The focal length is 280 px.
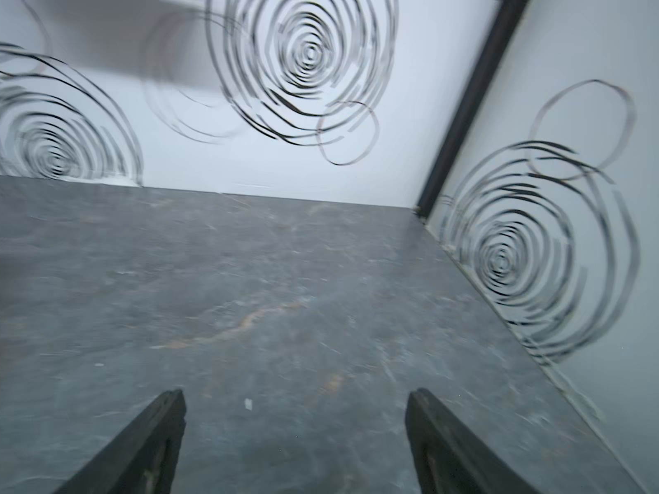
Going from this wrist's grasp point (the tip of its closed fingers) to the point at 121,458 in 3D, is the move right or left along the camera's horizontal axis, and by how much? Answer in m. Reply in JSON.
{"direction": "left", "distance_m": 0.038}

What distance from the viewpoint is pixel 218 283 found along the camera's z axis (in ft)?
1.135

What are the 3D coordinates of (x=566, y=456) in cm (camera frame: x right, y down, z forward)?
(21.2, 17.7, 28.0)

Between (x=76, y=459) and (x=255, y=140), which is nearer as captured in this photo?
(x=76, y=459)

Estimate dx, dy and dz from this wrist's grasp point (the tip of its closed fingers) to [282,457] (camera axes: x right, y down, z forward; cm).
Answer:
(-2.7, 10.8, 12.5)

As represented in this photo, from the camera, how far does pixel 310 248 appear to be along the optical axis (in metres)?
0.445

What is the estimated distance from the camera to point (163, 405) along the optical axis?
7.8cm

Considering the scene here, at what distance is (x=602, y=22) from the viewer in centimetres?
38.1

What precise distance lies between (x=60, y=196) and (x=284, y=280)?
0.410 meters

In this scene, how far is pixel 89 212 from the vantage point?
0.399m

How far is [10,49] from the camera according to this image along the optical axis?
378 millimetres

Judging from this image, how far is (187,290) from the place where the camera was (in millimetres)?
325

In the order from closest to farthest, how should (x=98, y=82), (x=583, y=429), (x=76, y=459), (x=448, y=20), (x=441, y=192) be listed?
(x=76, y=459), (x=583, y=429), (x=98, y=82), (x=448, y=20), (x=441, y=192)

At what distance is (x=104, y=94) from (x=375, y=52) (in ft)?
1.579

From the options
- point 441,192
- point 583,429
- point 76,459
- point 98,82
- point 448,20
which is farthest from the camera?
point 441,192

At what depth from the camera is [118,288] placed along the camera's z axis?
0.996ft

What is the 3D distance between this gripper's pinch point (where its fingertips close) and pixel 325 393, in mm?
193

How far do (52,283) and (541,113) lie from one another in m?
0.687

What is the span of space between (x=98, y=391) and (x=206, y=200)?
0.342 metres

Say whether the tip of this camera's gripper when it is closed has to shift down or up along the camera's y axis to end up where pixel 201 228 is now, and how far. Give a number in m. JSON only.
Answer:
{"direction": "up", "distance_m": 0.078}

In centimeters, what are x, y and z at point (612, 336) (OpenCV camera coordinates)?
(31.9, 9.5, 35.8)

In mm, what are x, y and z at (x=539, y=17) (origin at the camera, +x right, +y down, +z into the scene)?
(310, -320, 455)

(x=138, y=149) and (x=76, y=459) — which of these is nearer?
(x=76, y=459)

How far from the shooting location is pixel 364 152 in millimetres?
588

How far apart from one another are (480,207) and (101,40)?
696 millimetres

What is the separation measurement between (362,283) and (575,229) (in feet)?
0.909

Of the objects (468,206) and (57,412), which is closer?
(57,412)
